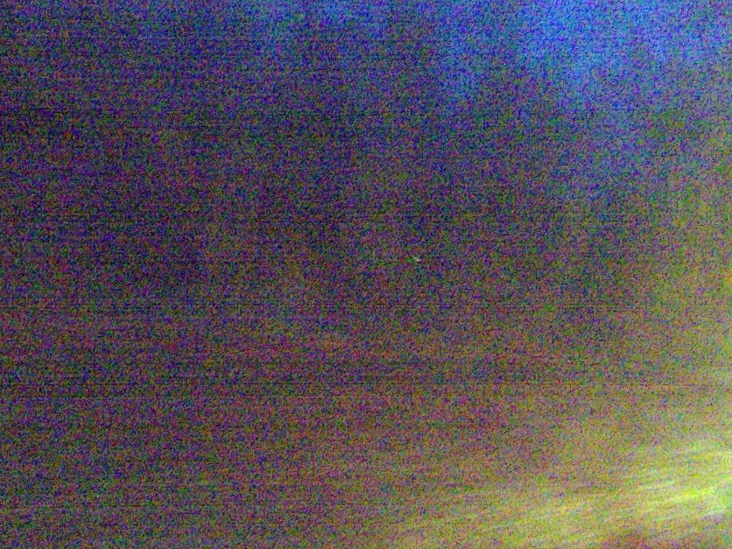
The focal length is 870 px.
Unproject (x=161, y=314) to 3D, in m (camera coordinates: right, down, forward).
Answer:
(-2.29, 0.44, 9.70)

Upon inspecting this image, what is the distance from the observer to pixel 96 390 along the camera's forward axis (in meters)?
5.05

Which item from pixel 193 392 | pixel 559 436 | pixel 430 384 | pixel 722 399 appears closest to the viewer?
pixel 193 392

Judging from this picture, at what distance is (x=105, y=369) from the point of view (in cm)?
557

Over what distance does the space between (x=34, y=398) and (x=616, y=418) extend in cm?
466

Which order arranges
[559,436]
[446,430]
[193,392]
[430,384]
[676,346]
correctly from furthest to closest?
[676,346], [430,384], [559,436], [446,430], [193,392]

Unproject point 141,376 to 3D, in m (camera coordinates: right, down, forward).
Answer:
(-1.45, 0.63, 5.56)

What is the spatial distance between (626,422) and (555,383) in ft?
2.45

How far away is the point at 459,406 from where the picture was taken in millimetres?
6388

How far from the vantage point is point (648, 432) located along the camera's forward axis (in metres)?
7.09

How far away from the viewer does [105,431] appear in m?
4.61

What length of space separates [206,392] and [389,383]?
5.55 feet

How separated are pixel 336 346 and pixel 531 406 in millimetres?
1986

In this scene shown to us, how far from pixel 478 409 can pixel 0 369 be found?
329cm

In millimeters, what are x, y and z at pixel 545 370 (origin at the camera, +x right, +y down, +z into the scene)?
(1923, 1000, 9346)

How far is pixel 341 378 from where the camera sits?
6546 millimetres

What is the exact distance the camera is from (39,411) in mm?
4579

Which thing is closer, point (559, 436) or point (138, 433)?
point (138, 433)

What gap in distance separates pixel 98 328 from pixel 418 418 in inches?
122

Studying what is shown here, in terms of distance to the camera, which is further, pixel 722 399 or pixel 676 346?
pixel 676 346

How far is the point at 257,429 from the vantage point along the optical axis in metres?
5.11

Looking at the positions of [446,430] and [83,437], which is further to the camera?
[446,430]

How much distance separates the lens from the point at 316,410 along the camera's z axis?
5576 mm
